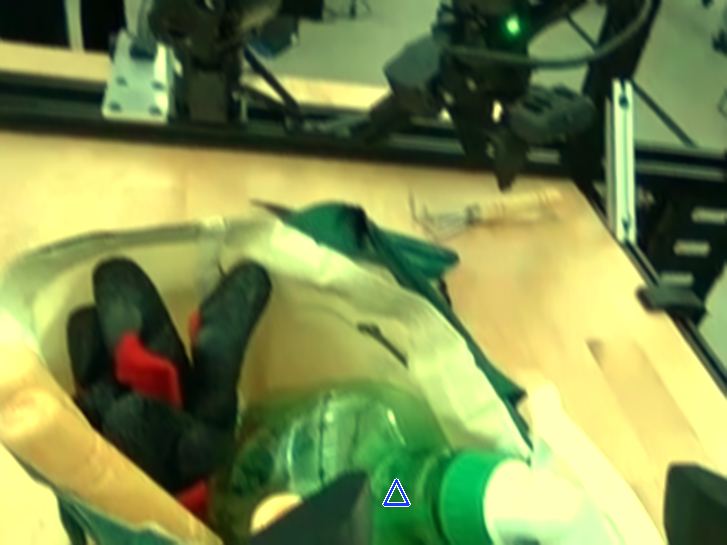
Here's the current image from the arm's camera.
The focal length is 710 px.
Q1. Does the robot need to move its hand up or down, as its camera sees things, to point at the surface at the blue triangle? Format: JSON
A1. {"result": "down"}

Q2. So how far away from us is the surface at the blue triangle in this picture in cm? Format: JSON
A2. {"result_cm": 22.9}

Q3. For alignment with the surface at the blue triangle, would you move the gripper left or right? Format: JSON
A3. {"result": "left"}

